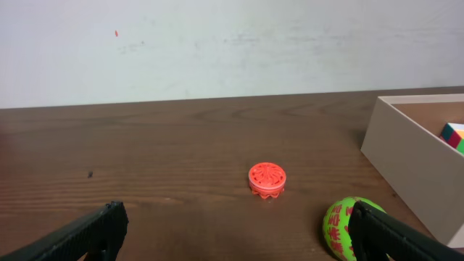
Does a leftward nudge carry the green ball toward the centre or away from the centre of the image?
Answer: toward the centre
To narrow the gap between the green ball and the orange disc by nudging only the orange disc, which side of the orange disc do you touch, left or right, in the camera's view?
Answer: left
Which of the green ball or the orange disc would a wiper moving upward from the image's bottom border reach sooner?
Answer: the green ball
